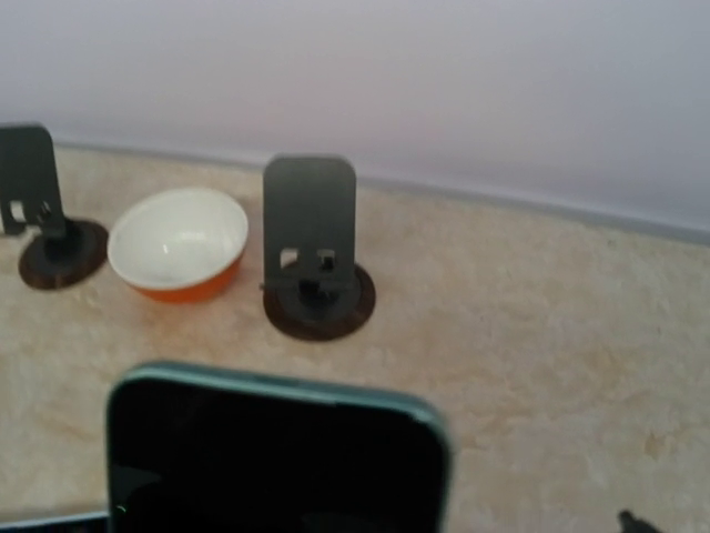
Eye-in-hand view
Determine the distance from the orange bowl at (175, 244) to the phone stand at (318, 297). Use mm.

about 139 mm

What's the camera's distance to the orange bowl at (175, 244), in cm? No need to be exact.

about 49 cm

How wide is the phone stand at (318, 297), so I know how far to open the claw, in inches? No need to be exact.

about 3 in

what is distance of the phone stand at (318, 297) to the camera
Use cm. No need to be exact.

about 46 cm

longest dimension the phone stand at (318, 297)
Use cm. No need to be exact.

about 14 cm

